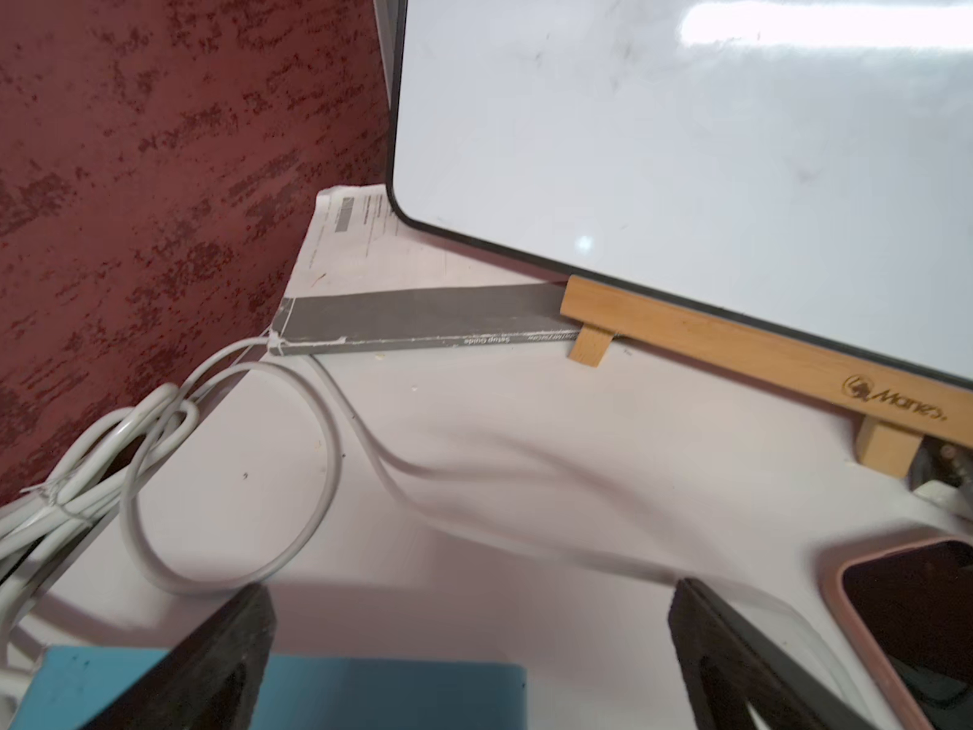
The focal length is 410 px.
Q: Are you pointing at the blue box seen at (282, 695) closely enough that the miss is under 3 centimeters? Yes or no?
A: no
